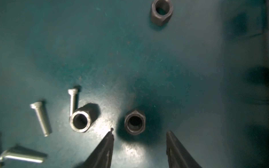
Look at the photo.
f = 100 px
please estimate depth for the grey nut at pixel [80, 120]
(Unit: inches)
4.2 in
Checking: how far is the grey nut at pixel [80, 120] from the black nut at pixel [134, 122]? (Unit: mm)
58 mm
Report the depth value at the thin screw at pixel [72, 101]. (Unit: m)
0.107 m
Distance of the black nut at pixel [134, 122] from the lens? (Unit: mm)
105 mm
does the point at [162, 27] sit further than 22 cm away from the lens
Nope
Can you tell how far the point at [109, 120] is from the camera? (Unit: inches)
4.3 in
